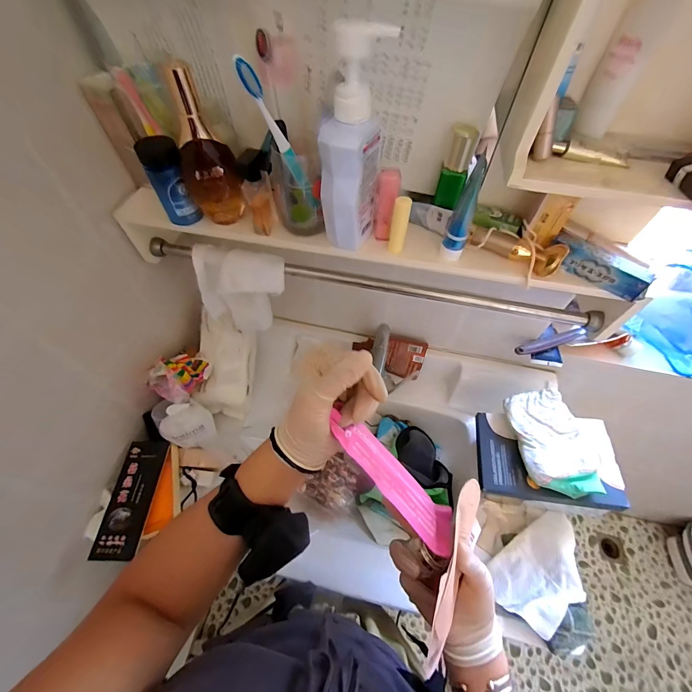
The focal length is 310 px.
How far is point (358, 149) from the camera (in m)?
0.30
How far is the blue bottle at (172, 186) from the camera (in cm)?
40.4
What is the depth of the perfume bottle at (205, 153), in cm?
37.5
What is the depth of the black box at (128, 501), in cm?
51.8
